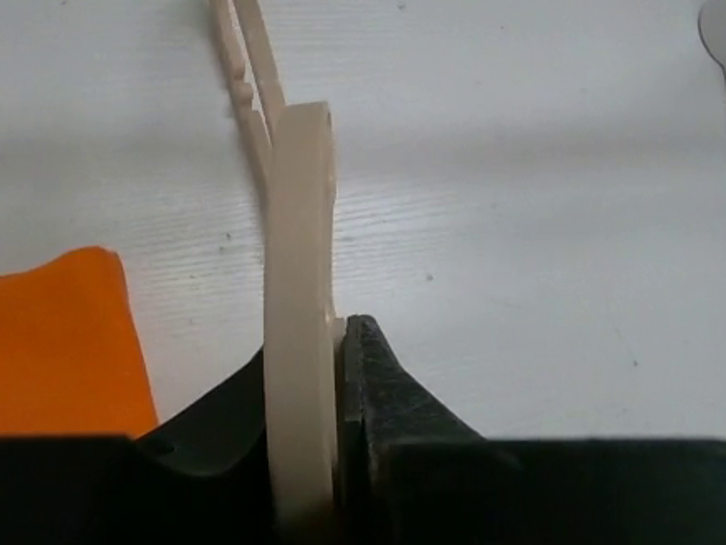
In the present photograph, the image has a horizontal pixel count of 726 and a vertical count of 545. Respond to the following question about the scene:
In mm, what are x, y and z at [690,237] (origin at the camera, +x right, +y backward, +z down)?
(192, -379, -21)

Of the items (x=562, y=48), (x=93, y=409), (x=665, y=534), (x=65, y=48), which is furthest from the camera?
(x=562, y=48)

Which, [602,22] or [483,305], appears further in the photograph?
[602,22]

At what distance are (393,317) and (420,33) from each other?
160 millimetres

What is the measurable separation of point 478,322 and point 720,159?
0.200 metres

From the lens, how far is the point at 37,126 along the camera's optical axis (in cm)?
29.0

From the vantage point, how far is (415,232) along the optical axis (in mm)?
331

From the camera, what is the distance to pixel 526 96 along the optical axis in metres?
0.368

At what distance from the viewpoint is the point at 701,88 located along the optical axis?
407mm

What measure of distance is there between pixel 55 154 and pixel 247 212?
0.090 m

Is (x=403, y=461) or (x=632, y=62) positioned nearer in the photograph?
(x=403, y=461)

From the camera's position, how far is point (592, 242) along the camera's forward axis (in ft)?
1.181

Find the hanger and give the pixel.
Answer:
[300,262]

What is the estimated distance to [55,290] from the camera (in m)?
0.249

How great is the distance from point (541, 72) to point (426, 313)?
16.3 centimetres

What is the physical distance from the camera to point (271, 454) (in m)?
0.072

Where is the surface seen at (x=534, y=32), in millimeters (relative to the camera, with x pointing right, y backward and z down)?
(101, -379, -142)

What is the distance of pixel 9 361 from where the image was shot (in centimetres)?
24.7
